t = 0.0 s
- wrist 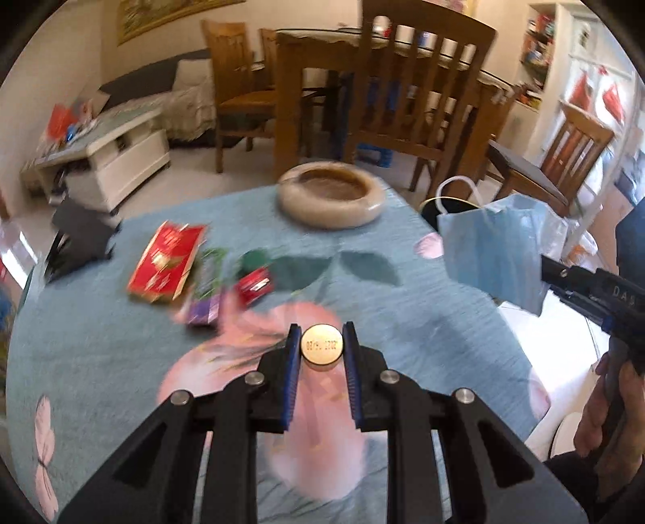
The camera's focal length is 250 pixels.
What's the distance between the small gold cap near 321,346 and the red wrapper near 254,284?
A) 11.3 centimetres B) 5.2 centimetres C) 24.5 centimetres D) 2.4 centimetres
A)

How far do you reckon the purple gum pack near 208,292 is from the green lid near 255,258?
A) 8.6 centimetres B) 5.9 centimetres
B)

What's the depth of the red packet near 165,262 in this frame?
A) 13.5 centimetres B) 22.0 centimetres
B)

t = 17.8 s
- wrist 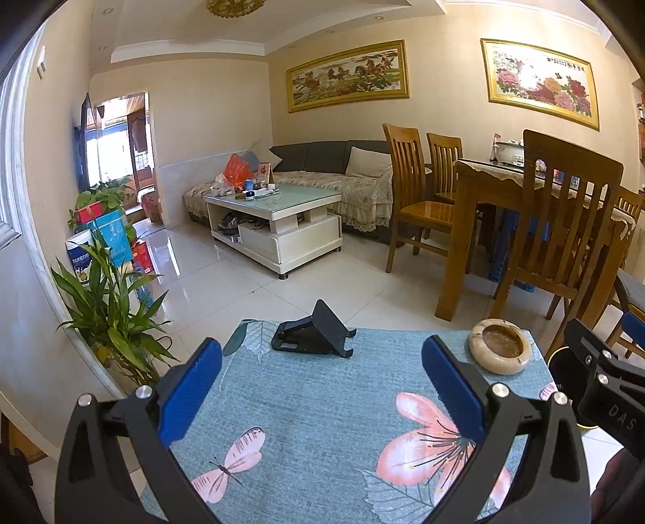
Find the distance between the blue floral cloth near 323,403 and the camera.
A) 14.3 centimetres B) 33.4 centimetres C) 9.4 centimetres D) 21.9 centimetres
B)

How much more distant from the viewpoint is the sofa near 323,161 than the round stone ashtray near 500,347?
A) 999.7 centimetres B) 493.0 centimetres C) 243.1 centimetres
C)

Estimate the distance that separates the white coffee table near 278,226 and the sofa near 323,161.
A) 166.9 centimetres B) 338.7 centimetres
A)

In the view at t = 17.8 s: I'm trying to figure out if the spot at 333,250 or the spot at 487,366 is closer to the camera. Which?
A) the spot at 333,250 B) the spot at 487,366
B)

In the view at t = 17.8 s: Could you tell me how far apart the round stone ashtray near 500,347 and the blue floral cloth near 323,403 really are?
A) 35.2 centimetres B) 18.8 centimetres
A)

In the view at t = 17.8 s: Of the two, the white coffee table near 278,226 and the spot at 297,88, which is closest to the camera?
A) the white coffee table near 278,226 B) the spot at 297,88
A)

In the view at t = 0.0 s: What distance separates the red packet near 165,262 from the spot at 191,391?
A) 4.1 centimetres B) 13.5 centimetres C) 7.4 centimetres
B)

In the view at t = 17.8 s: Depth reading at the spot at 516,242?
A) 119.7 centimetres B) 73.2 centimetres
B)

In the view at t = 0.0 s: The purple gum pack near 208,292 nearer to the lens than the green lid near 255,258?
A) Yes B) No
A)

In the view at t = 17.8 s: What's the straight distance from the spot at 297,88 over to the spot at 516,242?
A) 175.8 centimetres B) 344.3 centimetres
B)

